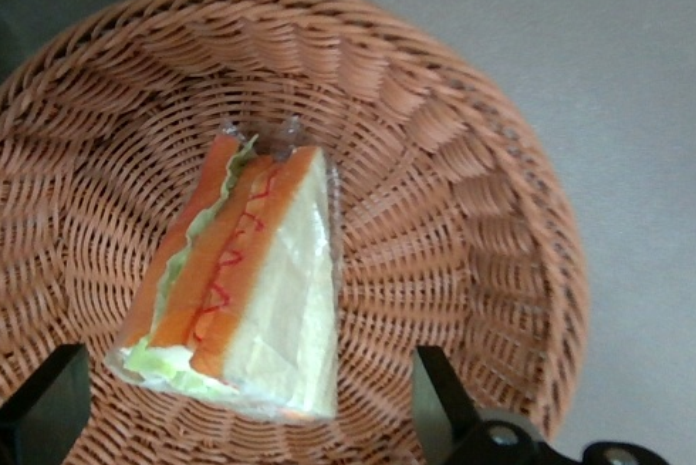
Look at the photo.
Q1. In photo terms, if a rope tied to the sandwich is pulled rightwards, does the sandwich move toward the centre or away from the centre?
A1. toward the centre

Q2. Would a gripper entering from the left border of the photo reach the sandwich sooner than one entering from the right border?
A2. yes

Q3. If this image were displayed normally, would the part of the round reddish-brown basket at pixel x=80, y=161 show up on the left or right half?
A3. left

